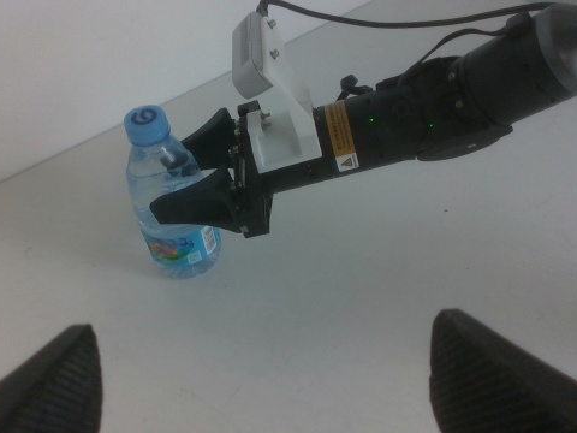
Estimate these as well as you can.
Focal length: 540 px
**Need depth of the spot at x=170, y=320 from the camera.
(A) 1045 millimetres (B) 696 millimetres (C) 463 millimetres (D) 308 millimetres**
C

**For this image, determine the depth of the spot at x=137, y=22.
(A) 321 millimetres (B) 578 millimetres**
B

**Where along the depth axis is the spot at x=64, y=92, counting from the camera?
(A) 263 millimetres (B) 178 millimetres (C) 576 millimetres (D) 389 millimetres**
C

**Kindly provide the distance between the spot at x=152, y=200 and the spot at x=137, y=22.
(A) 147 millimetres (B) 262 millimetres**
B

